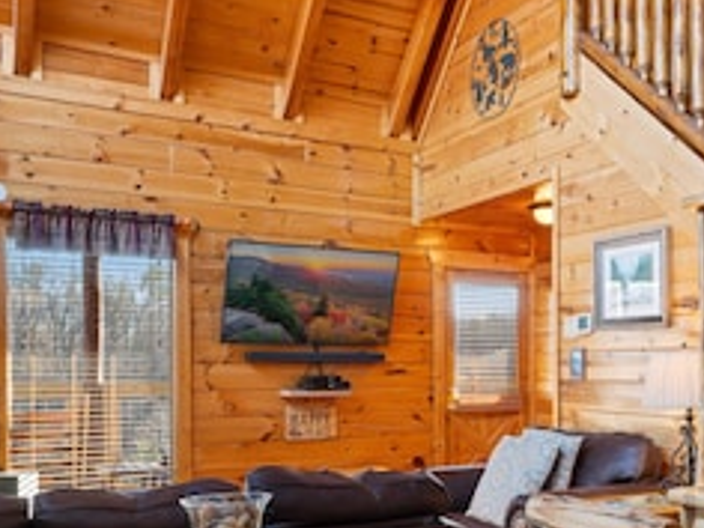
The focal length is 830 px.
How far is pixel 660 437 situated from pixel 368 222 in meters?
3.45

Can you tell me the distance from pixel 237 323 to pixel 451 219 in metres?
1.88

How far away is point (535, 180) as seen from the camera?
5.39 metres

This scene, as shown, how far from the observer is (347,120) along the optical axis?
7.11 m

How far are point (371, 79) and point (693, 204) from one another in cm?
435

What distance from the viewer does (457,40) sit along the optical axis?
6.72 metres

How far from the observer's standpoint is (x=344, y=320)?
672 centimetres

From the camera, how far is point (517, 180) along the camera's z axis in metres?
5.64

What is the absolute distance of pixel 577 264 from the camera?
485 centimetres

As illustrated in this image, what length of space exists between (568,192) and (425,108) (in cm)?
241

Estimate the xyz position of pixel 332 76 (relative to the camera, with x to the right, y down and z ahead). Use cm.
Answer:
(-7, -144, 697)

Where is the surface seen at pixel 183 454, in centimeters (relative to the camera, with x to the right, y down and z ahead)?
(-112, 137, 620)

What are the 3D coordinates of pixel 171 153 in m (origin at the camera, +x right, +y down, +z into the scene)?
(-1.19, -0.75, 6.61)

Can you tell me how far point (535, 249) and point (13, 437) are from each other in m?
4.18

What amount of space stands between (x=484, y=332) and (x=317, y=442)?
1709 mm

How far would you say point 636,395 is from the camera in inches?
172

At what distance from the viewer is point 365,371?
22.2 ft

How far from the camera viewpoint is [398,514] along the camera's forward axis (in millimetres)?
2717
